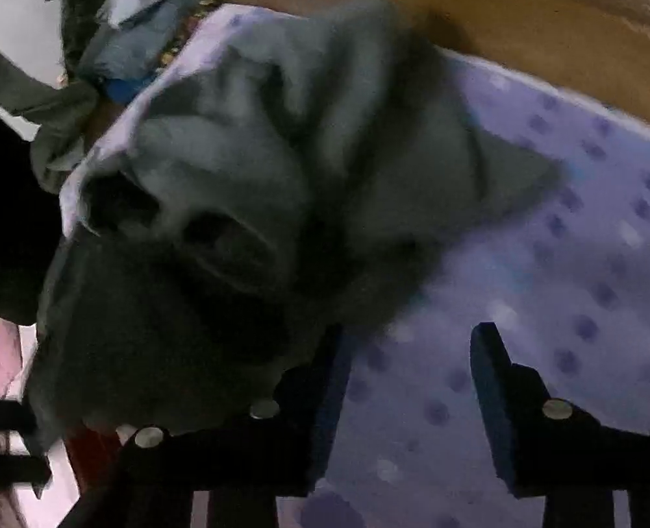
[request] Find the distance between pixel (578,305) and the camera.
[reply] Depth: 6.8 in.
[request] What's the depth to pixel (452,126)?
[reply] Maybe 9.7 in.
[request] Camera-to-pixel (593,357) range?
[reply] It's roughly 6.2 in from the lens.
